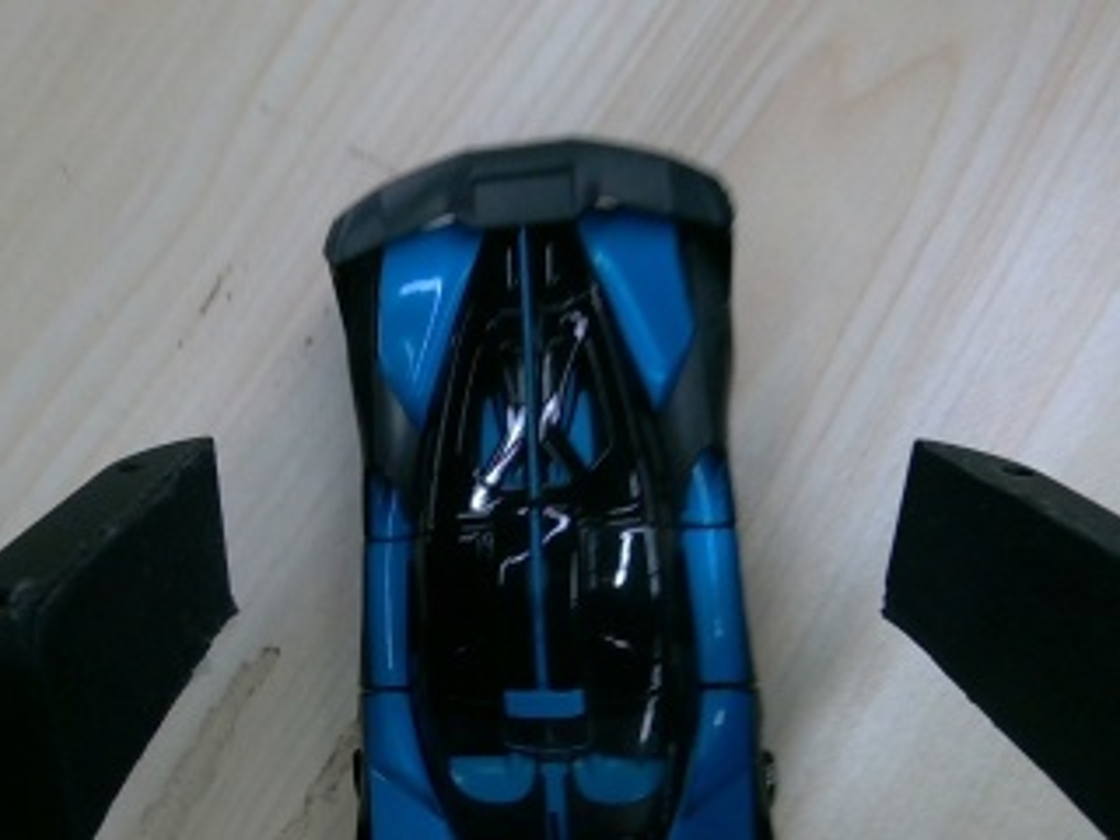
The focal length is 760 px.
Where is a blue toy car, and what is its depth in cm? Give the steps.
Location: (530, 264)
Edge pixels: (366, 506), (730, 485)
Size in pixels = sqrt((730 - 366)^2 + (506 - 485)^2) = 365 px
Physical size ≈ 5.6 cm
Depth = focal length * physical size / size in pixels = 760 * 5.6 / 365 = 11.7 cm
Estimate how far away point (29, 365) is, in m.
0.18
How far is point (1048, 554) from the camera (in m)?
0.07
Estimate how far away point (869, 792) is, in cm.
13.3
